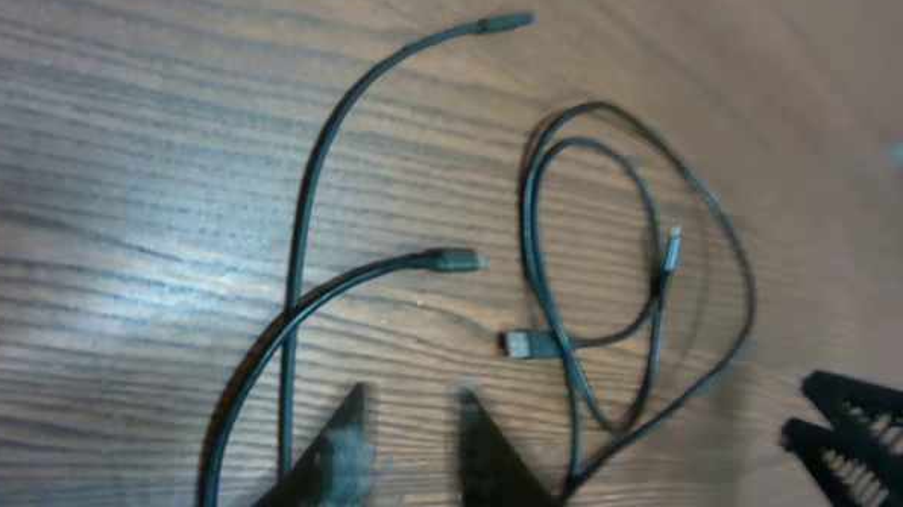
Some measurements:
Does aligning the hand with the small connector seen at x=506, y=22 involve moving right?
yes
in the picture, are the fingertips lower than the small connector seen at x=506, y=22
Yes.
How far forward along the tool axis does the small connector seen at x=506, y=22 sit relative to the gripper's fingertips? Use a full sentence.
Projected onto the approach axis, the distance from the fingertips to the small connector seen at x=506, y=22 comes to 20.1cm.
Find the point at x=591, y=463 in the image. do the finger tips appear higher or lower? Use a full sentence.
In the image, the finger tips appear higher than the point at x=591, y=463.
